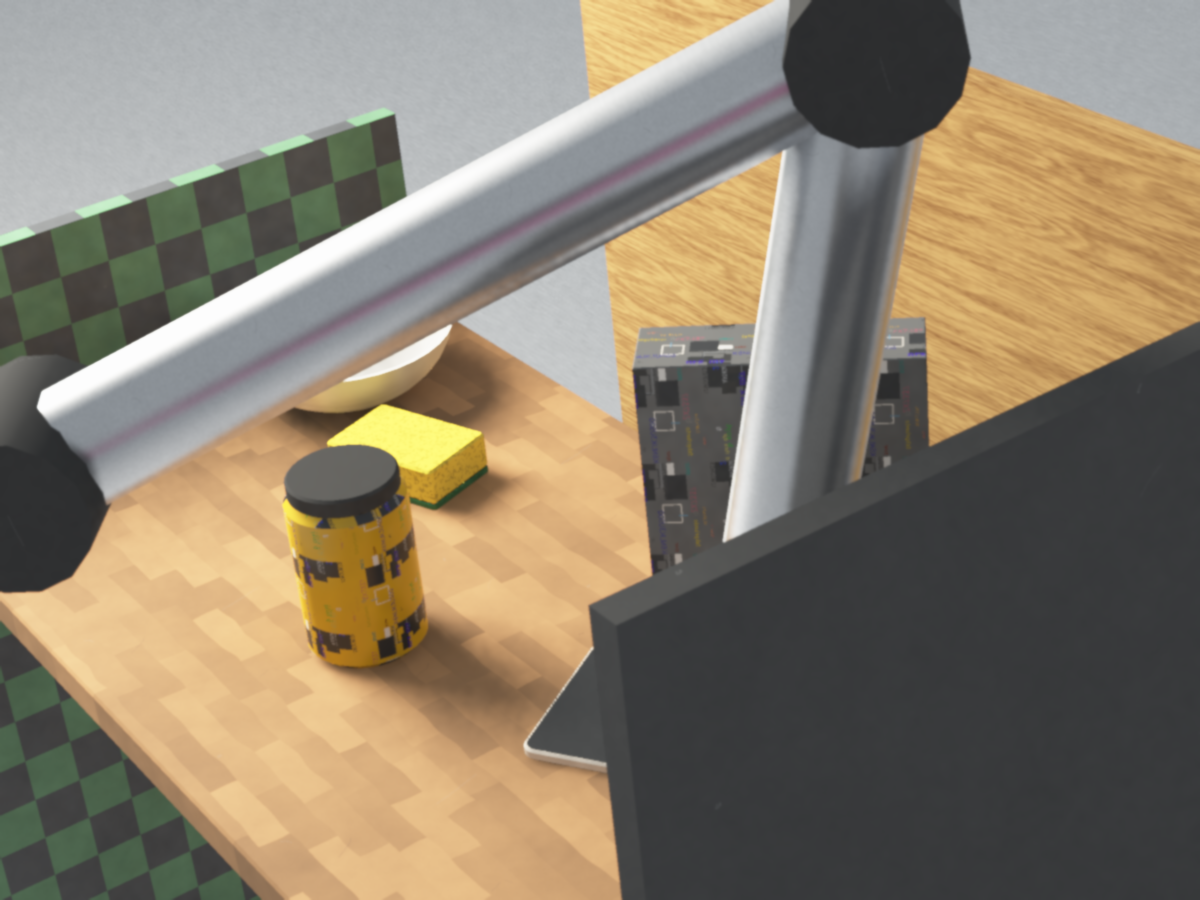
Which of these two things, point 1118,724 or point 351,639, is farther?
point 351,639

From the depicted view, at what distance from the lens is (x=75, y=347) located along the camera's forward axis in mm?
2088

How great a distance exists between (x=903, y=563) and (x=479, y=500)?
2.927 ft

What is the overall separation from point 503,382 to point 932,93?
1020 mm

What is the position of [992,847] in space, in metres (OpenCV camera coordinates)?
(0.192, 0.194, 1.182)

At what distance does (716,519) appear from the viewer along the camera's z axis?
1.50m

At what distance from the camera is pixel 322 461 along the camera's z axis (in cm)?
171.6

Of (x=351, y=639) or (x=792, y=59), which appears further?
(x=351, y=639)

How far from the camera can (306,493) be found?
167.9cm

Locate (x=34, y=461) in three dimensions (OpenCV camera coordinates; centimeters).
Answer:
(-27.1, 0.6, 115.8)

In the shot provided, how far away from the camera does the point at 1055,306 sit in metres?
1.87

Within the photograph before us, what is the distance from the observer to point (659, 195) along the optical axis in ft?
3.75

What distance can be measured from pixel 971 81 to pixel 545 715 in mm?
601

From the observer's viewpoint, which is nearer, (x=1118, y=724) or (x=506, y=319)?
(x=1118, y=724)

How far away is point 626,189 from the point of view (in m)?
1.14

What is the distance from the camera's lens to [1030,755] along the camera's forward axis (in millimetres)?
1172

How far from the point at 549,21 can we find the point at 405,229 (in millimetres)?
4209
